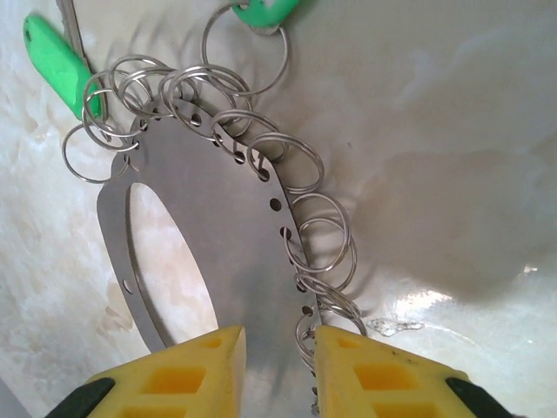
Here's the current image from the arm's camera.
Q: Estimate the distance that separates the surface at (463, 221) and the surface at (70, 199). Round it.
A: Around 18 cm
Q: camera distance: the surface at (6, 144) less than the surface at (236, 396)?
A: No
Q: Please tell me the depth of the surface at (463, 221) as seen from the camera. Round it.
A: Around 8 cm
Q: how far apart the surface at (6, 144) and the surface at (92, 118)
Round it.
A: Around 10 cm
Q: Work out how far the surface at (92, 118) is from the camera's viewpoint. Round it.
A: Around 13 cm
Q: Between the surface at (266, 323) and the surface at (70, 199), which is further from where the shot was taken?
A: The surface at (70, 199)
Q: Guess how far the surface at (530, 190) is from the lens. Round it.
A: Around 7 cm
